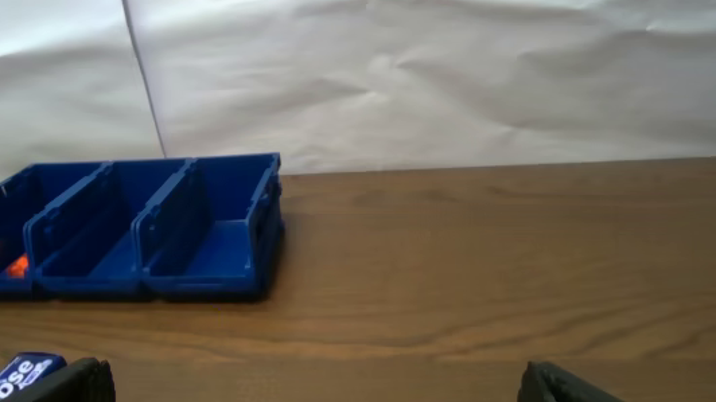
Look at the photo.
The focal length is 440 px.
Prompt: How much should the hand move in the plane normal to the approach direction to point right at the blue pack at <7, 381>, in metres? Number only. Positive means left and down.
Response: 0.216, 0.158

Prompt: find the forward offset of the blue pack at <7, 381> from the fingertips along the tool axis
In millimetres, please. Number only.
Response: 135

